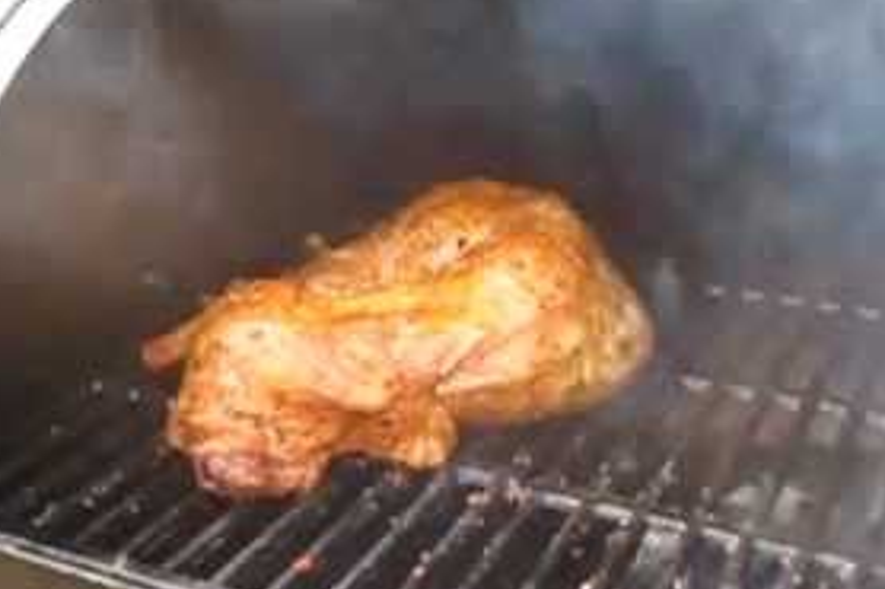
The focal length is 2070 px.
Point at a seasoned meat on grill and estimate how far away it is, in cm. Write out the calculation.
Location: (405, 342)
Edge pixels: (170, 418), (622, 278)
Span in pixels = sqrt((622 - 170)^2 + (418 - 278)^2) = 473 px
Actual span: about 27.0 cm
Distance from the camera = focal length * actual span / span in pixels = 2070 * 27.0 / 473 = 118.2 cm
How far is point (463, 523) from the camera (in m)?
1.140
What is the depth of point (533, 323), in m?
1.182
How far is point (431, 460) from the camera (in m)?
1.181
